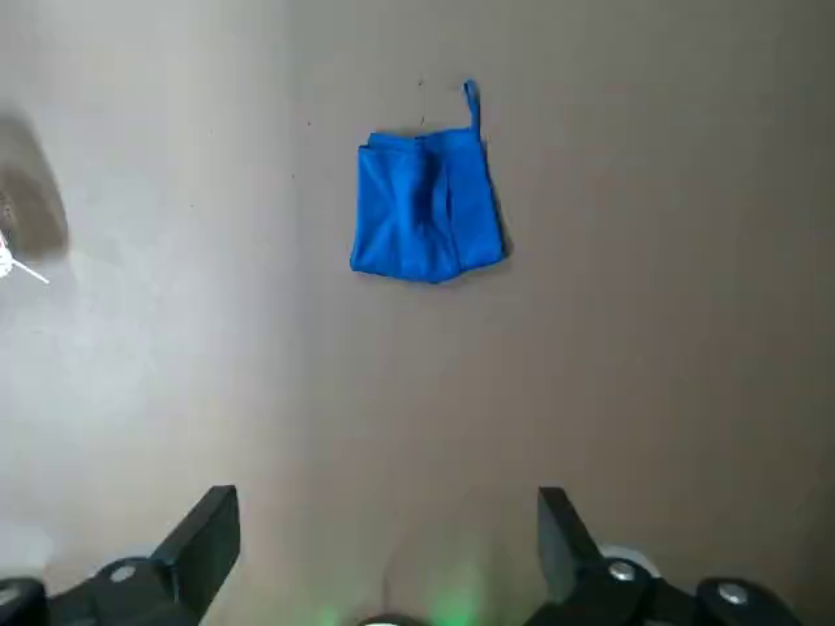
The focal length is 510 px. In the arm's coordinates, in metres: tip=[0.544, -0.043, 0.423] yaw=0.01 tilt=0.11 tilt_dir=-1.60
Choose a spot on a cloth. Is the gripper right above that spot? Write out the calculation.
Cloth: pixel (427, 218)
Where the gripper would land: (414, 280)
Gap right in the picture ≈ 0.014 m
Gap up in the picture ≈ 0.066 m
Picture right, in the arm's axes = (cos(yaw), sin(yaw)) = (cos(0.01), sin(0.01)) = (1.000, 0.010)
Picture up, in the arm's axes = (-sin(yaw), cos(yaw)) = (-0.010, 1.000)
Move = gap right × picture right + gap up × picture up = 0.014 × (1.000, 0.010) + 0.066 × (-0.010, 1.000) = (0.013, 0.066) m
Target = tip + move = (0.544, -0.043) + (0.013, 0.066) = (0.557, 0.023) m
Length of the move = √(0.013² + 0.066²) = 0.067 m
Lined up (within 0.02 m)? 0.067 ≥ 0.02, so no
